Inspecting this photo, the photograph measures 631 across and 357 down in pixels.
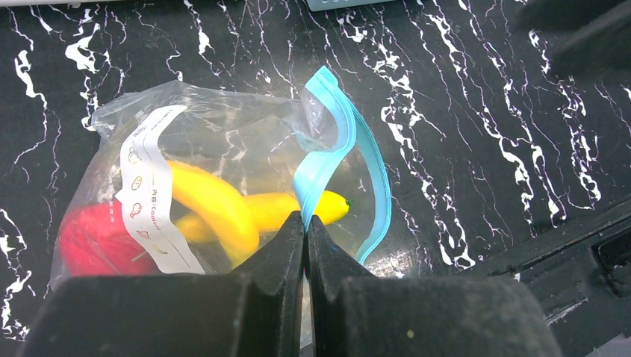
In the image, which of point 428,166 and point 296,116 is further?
point 428,166

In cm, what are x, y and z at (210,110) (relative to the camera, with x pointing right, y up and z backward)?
(-11.4, 7.3, -34.8)

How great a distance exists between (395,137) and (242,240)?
229 millimetres

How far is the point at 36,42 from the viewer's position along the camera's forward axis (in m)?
0.324

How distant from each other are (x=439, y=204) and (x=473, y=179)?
6.0 centimetres

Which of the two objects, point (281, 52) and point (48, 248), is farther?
point (281, 52)

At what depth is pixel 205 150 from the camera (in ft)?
1.102

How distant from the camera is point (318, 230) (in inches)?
4.65

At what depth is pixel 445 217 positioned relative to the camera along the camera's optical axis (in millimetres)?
388

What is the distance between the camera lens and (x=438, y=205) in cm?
38.9

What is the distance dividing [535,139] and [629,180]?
0.164m

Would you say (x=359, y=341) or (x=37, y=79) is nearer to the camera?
(x=359, y=341)

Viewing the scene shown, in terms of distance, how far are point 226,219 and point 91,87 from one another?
0.703 ft

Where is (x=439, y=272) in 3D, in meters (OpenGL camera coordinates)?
(0.142, -0.108, -0.370)

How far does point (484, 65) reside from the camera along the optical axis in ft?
1.489

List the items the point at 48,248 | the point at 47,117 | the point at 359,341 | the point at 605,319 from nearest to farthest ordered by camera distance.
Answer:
the point at 359,341, the point at 48,248, the point at 47,117, the point at 605,319

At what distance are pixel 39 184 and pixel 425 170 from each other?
0.407 meters

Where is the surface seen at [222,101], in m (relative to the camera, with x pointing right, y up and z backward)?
(-0.101, 0.084, -0.352)

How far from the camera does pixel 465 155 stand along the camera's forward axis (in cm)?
41.4

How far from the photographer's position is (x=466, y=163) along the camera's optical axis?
0.411 metres

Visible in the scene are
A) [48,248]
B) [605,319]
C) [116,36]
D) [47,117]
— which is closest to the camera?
[48,248]

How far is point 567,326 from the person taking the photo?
1.286 ft

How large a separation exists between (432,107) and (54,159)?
0.425 metres
